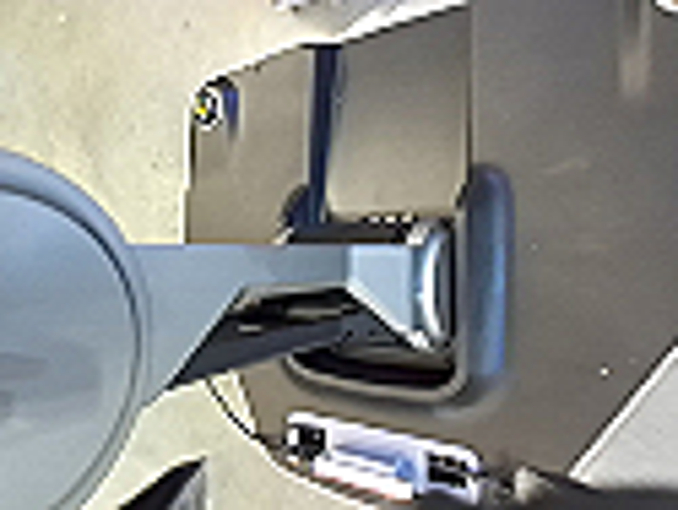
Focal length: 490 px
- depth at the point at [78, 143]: 1.337m
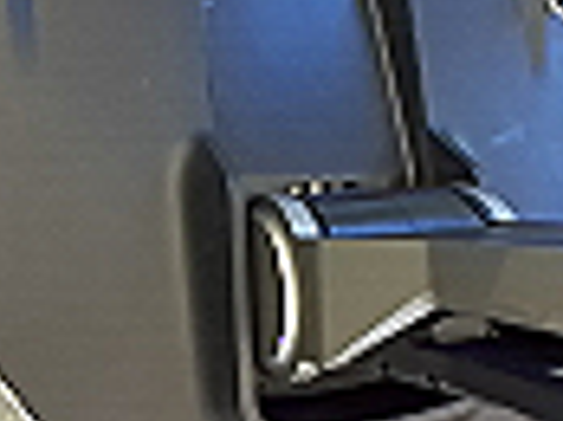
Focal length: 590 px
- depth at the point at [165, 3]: 0.430m
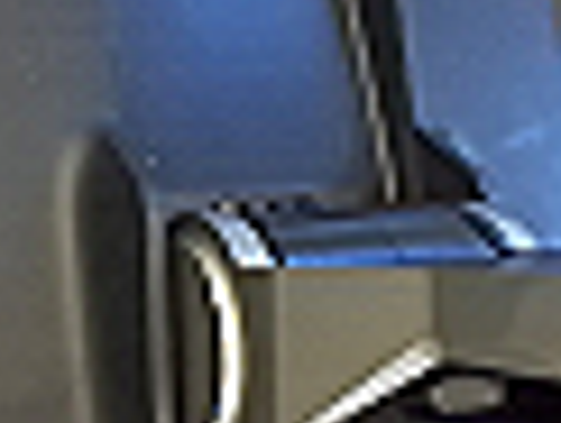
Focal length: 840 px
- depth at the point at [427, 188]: 0.543m
